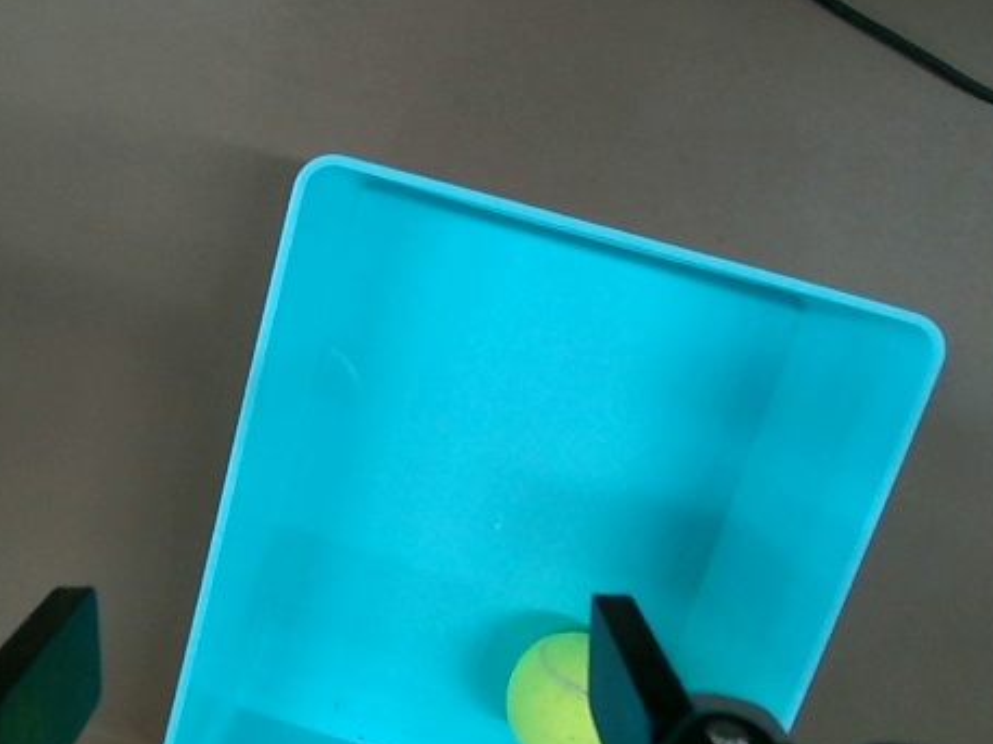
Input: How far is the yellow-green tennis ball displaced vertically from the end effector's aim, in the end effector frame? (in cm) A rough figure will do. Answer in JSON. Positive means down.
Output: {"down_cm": 14}
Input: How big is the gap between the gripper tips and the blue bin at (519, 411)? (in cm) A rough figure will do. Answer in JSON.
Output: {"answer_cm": 26}
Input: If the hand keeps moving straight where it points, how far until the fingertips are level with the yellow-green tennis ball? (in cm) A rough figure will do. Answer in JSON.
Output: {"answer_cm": 21}
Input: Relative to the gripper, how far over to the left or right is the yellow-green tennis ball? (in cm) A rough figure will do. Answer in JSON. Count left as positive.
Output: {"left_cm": -8}
